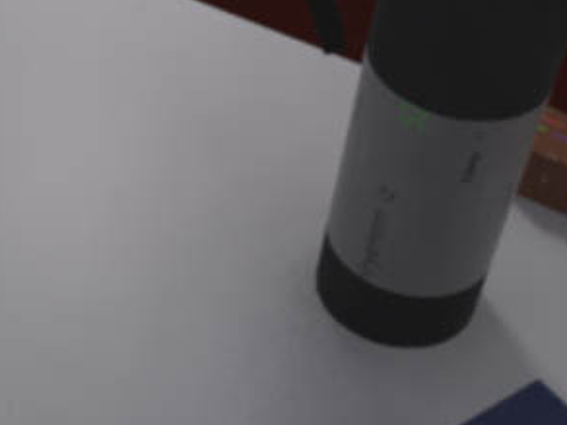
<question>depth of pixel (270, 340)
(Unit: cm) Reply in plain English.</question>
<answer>It's about 75.8 cm away.</answer>
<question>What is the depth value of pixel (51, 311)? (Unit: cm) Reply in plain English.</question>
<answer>Around 75.1 cm.</answer>
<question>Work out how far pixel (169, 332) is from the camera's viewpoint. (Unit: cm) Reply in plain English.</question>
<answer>About 75.2 cm.</answer>
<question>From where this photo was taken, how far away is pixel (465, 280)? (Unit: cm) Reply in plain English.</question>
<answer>I'd estimate 74.2 cm.</answer>
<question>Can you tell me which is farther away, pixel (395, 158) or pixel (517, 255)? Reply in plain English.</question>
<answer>Pixel (517, 255) is deeper.</answer>
